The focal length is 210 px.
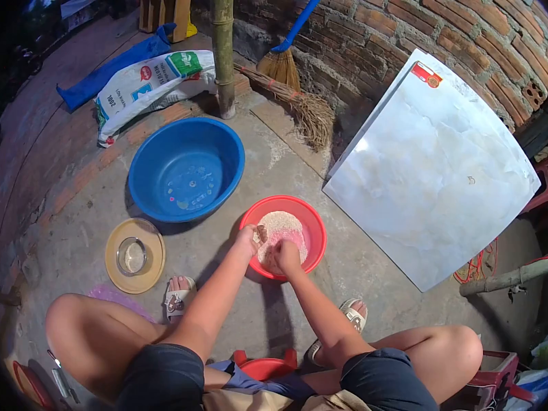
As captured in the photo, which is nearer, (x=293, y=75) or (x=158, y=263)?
(x=158, y=263)

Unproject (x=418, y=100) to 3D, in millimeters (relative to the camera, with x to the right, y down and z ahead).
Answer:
(428, -317, 463)

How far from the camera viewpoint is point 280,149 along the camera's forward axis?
0.84 meters

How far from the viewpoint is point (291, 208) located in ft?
2.29

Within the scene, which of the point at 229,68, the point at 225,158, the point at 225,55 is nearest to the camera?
the point at 225,55

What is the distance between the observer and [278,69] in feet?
2.92

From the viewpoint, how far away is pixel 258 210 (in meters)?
0.66

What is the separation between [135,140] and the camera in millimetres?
733

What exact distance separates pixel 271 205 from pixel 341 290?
1.213ft

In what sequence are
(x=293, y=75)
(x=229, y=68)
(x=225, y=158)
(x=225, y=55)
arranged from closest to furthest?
(x=225, y=55)
(x=229, y=68)
(x=225, y=158)
(x=293, y=75)

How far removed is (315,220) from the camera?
0.67 meters

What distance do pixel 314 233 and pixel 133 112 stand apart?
2.948 ft

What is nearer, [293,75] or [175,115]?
[175,115]

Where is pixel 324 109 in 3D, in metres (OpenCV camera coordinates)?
(0.213, -0.416, 0.831)

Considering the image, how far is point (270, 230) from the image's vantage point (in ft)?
2.31

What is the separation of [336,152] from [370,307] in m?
0.63

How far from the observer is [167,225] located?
0.67 m

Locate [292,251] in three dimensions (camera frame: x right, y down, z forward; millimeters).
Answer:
(48, 120, 547)

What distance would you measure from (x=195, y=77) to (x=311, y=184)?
714mm

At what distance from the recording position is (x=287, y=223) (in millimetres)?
720

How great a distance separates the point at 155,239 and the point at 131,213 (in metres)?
0.17

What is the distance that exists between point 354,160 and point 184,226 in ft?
2.05
